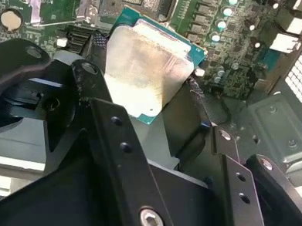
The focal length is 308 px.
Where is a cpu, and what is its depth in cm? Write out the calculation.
Location: (145, 70)
Endpoints: (106, 46), (179, 89)
Size in pixels = √((179 - 106)² + (89 - 46)²) = 85 px
Real size ≈ 4.1 cm
Depth = focal length · real size / size in pixels = 308 · 4.1 / 85 = 14.9 cm
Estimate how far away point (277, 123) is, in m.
0.275
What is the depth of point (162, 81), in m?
0.147
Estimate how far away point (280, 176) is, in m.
0.108
